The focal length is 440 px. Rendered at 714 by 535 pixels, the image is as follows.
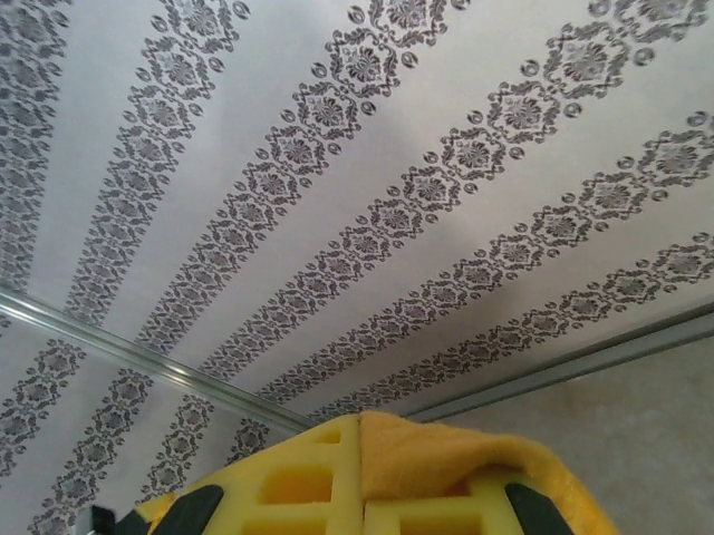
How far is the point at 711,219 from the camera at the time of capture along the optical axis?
427 mm

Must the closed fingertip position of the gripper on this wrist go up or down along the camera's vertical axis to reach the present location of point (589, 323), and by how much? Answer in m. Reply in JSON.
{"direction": "down", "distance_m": 0.033}

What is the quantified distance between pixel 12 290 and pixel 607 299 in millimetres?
959

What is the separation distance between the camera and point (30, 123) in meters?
0.495

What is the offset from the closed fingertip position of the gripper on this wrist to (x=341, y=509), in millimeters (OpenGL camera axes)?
(-3, 3, 35)

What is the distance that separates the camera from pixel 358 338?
717 mm

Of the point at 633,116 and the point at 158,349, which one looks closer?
the point at 633,116

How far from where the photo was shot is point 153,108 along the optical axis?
45.2 cm

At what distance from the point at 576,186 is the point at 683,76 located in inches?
4.76

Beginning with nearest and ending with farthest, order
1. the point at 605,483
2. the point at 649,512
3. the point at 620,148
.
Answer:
the point at 620,148 < the point at 649,512 < the point at 605,483

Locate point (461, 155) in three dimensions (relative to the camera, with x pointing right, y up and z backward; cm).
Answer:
(10.2, 11.4, -42.9)

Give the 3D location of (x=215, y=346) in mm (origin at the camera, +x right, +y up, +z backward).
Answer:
(-265, -139, -822)

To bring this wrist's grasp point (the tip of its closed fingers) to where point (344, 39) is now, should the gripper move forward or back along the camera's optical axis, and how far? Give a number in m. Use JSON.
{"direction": "forward", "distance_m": 0.272}

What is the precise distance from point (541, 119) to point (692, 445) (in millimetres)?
369

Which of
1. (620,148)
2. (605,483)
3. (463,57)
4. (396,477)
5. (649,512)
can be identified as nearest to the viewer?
(396,477)

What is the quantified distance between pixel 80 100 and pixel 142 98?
7.5 cm

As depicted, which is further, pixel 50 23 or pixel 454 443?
pixel 50 23

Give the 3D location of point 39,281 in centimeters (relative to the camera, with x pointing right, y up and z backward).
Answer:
(-54.7, -1.6, -74.8)

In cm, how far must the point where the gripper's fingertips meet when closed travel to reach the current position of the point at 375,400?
81.5

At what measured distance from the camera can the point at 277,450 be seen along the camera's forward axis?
0.075 metres

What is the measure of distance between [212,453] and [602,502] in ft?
2.314

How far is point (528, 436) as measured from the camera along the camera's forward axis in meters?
0.615

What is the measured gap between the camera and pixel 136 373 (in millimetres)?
869

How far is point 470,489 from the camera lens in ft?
0.209

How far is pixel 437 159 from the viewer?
0.437 m

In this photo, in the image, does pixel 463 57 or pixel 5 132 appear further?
pixel 5 132

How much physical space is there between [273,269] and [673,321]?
1.687ft
